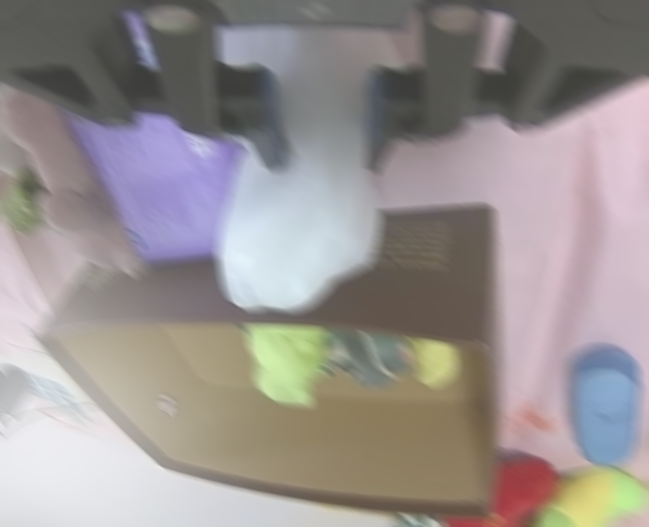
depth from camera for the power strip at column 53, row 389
583 mm.
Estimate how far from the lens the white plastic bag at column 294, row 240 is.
138 mm.
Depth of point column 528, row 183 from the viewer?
253 mm.
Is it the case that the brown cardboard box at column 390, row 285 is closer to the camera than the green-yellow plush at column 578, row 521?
Yes.
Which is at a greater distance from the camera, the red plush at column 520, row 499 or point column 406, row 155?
The red plush at column 520, row 499.
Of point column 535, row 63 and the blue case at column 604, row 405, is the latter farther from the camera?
Yes.
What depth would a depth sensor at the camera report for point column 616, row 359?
307 mm.
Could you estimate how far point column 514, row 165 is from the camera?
248 mm.
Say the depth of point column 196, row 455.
425 mm.
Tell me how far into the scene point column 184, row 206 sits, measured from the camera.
253 mm.
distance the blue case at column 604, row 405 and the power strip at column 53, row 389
659 mm.
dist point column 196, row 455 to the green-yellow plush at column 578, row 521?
394 mm.
